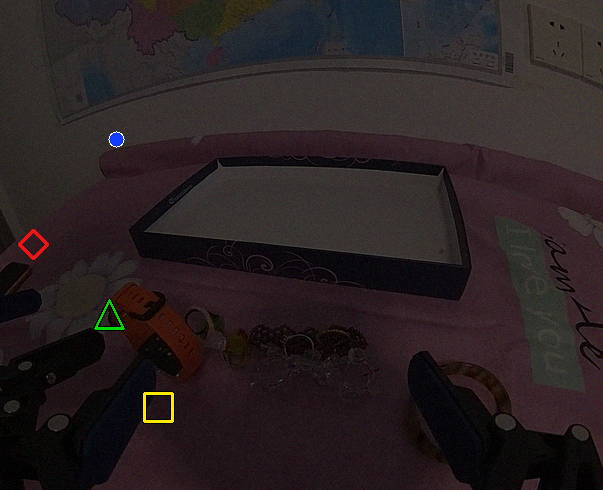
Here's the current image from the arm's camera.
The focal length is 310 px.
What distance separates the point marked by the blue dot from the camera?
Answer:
0.557 m
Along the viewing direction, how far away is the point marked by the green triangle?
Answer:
0.215 m
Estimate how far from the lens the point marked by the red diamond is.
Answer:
0.340 m
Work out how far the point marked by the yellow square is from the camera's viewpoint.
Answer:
0.151 m
